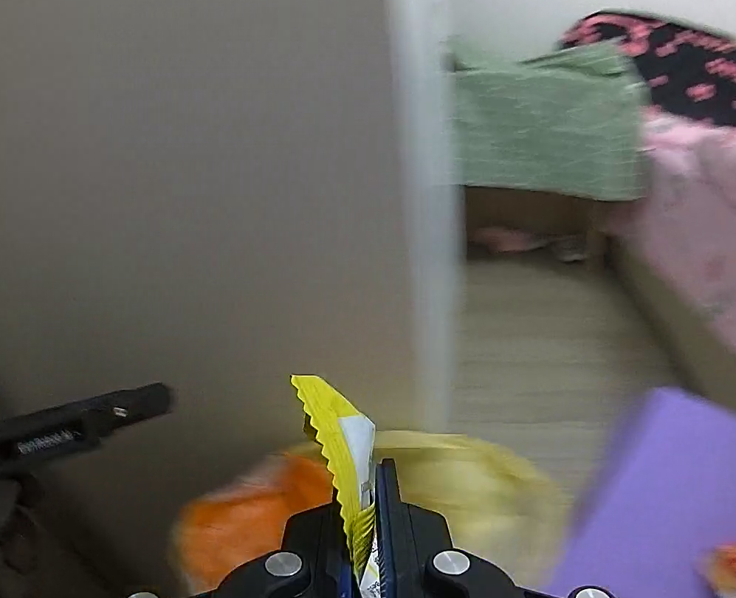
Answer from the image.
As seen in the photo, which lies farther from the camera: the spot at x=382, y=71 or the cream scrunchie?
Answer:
I'd need a view that shows the cream scrunchie, and this one doesn't.
I need to know which of the spot at x=511, y=432 and the spot at x=505, y=485 is farther from the camera.
Answer:
the spot at x=511, y=432
Point to the purple mat.
Answer:
x=716, y=478
Tell me if the bag near x=480, y=471 is nearer to the camera than 27 in. Reply YES or NO.
Answer:
YES
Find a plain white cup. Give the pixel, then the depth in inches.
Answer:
I don't see a plain white cup.
Compared with the spot at x=580, y=337, is the spot at x=64, y=201 farther from the camera? Reply YES or NO.
Answer:
NO
